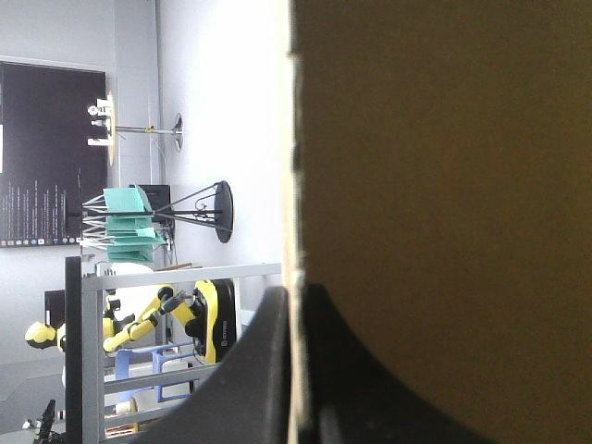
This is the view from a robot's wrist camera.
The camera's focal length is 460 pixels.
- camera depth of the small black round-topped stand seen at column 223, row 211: 11ft.
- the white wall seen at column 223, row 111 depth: 12ft.
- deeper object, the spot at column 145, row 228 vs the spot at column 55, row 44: The spot at column 55, row 44.
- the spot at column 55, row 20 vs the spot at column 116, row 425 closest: The spot at column 116, row 425.
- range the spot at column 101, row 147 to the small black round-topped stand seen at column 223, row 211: 6ft.
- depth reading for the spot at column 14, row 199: 14ft.
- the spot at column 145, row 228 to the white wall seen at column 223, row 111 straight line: 3ft.
